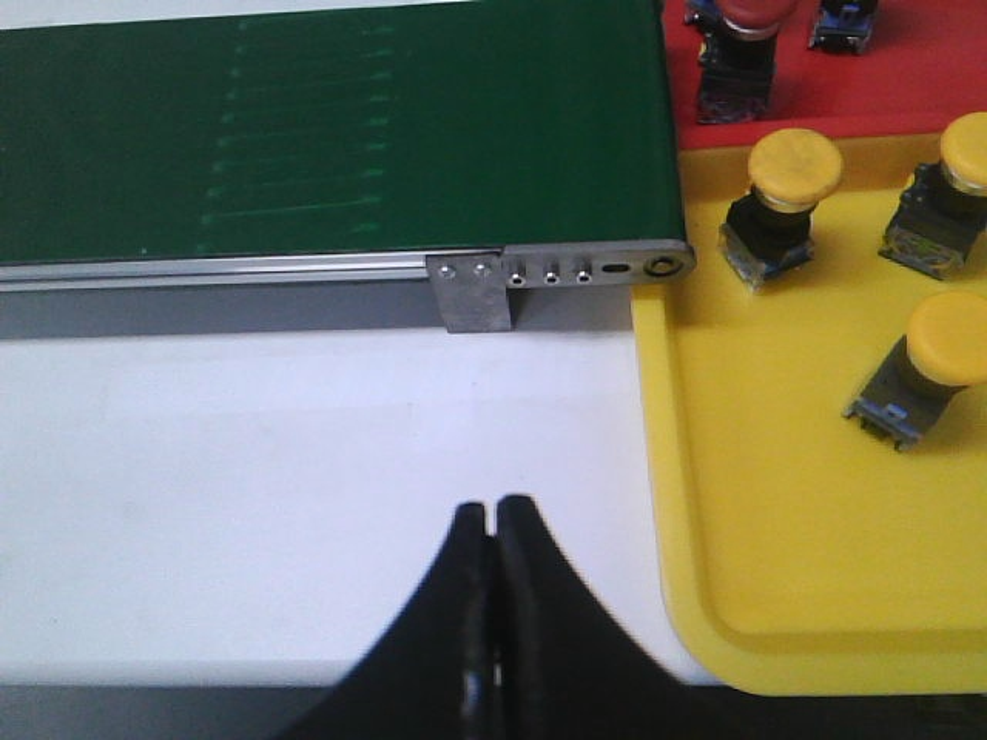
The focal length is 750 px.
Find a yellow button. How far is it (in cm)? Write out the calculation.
Position in the image: (947, 324)
Endpoints: (946, 292), (946, 384)
Size in pixels = 384 - 292 = 92 px
Physical size ~ 3.5 cm
Depth = focal length * physical size / size in pixels = 750 * 3.5 / 92 = 28.5 cm
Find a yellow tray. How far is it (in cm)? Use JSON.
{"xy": [824, 551], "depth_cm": 31.8}
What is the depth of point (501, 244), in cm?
32.1
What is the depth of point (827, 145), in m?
0.317
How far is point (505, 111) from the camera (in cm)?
35.5
